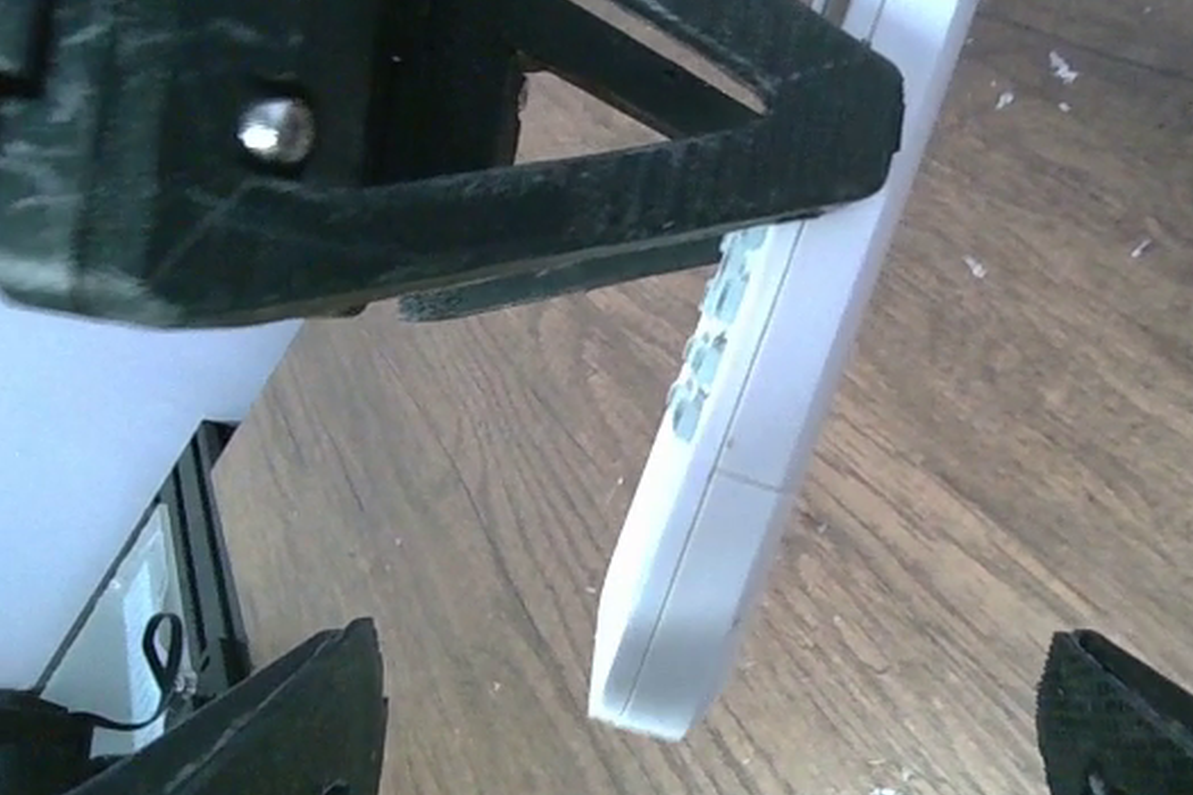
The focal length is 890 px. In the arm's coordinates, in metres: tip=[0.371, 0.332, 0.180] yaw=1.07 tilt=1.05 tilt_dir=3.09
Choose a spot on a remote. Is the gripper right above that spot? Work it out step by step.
Remote: at (766, 344)
Where the gripper would land: (1144, 751)
Offset right in the image ≈ 0.007 m (measured in the arm's xy plane; from this camera angle, the point appears left of the landing spot)
Offset up in the image ≈ 0.038 m
Image right, in the arm's axes = (cos(yaw), sin(yaw)) = (cos(1.07), sin(1.07)) = (0.480, 0.877)
Image up, in the arm's axes = (-sin(yaw), cos(yaw)) = (-0.877, 0.480)
Move = offset right × image right + offset up × image up = 0.007 × (0.480, 0.877) + 0.038 × (-0.877, 0.480) = (-0.030, 0.024) m
New position = tip + move = (0.371, 0.332) + (-0.030, 0.024) = (0.341, 0.356) m
Distance to move = √((-0.030)² + 0.024²) = 0.038 m
Lined up (within 0.02 m)? 0.038 ≥ 0.02, so no
